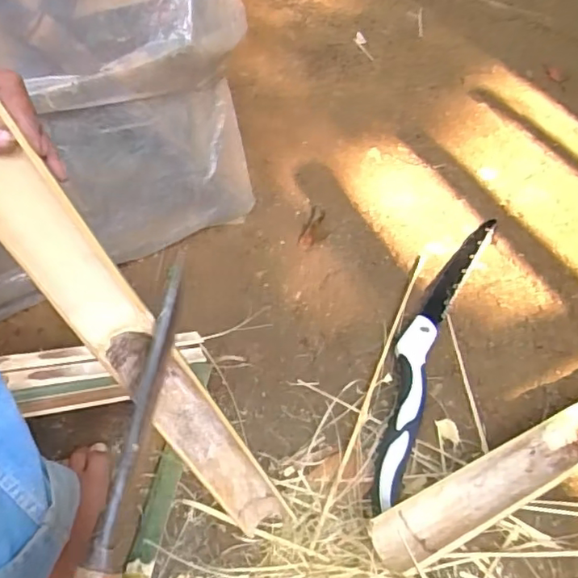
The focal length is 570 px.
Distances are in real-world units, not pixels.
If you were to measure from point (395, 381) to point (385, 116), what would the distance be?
0.669m

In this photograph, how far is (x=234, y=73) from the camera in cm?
133.6

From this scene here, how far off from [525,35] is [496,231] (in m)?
0.853

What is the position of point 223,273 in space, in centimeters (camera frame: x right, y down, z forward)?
(-10.3, -2.5, 89.6)

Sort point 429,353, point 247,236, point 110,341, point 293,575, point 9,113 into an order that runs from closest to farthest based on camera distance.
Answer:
1. point 9,113
2. point 110,341
3. point 293,575
4. point 429,353
5. point 247,236

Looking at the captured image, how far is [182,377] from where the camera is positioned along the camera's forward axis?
50.9 cm

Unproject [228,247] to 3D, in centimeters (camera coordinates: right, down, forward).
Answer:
(-10.1, -6.9, 94.6)

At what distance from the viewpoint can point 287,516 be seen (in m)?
0.635

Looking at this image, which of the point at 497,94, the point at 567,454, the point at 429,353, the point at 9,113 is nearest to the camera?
the point at 9,113

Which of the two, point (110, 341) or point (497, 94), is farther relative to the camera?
point (497, 94)

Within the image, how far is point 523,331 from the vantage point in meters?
0.831

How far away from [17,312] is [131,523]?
14.62 inches

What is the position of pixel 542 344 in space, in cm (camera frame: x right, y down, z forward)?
(36.3, 7.9, 81.5)

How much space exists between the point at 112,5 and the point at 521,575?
826 mm

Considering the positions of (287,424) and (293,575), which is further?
(287,424)

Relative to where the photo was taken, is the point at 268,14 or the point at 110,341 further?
the point at 268,14

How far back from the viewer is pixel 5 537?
487 millimetres

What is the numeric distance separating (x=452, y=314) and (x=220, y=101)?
46.5cm

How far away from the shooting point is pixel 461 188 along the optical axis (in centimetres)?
105.6

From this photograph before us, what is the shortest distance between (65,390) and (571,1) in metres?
1.748

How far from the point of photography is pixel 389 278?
893 mm

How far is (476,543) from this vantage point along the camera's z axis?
62.4cm

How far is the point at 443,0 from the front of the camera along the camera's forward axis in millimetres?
1653
